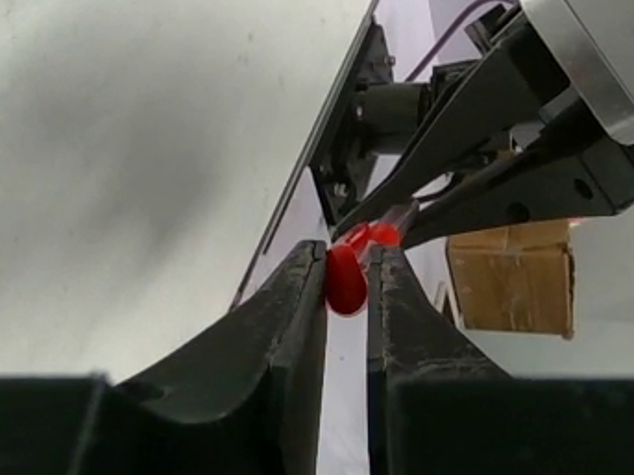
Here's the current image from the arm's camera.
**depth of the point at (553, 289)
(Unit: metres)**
0.996 m

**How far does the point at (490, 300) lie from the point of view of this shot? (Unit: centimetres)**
105.6 cm

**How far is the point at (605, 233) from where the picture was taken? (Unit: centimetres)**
112.7 cm

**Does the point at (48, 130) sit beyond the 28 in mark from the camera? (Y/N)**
N

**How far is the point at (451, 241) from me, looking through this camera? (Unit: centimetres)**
101.1 cm

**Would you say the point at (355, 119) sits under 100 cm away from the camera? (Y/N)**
Y

